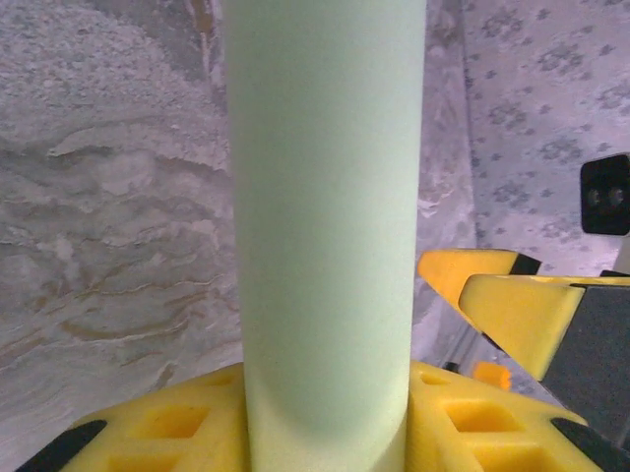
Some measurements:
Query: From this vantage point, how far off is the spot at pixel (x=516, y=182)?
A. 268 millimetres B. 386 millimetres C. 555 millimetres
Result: C
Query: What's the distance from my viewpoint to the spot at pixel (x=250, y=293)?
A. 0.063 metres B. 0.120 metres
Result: A
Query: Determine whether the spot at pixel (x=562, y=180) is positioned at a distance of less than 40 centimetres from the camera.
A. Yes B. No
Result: B
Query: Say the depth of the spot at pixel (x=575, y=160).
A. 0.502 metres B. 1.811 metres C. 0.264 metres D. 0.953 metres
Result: A
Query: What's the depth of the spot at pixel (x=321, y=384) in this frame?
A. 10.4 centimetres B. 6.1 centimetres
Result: B
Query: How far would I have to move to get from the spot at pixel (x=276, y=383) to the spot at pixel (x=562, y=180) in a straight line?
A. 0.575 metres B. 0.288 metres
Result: A
